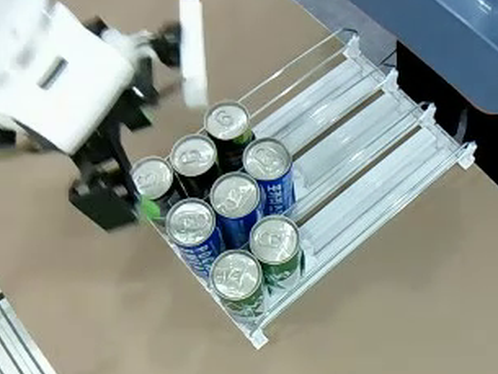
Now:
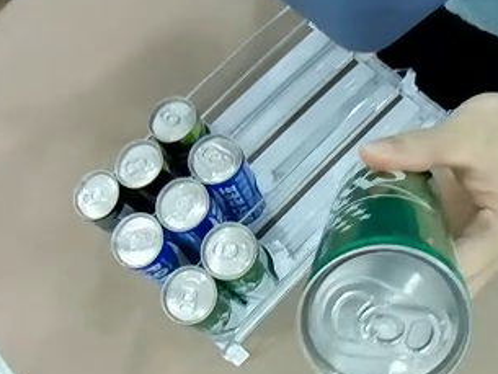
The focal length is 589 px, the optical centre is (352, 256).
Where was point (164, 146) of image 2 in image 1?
[217, 142]
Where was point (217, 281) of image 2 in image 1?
[263, 265]
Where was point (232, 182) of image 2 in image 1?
[280, 181]
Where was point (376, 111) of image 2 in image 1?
[398, 137]
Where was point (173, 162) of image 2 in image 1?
[222, 158]
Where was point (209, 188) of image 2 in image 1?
[260, 184]
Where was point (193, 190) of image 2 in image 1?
[245, 183]
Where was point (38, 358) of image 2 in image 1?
[61, 328]
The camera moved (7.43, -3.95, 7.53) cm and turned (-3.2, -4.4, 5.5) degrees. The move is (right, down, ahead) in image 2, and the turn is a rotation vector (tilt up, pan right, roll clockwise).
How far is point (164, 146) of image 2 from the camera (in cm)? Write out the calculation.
In image 1: (217, 142)
Lens distortion: too large to triangulate
Depth ≈ 57.4 cm
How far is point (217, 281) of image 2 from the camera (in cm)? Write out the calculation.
In image 1: (263, 265)
Lens distortion: small
With the camera's turn undone = (263, 265) rotated by (3.2, 4.4, -5.5) degrees = (308, 238)
Disparity in x = 308 - 217 = 91 px
Pixels from centre = 308 - 352 = -44 px
Depth = (focal length × move right - pixels from centre × move ahead) / disparity = (589 × 7.43 - (-44) × 7.53) / 91 = (4376.27 - (-331.32)) / 91 = 4707.59 / 91 = 51.7 cm
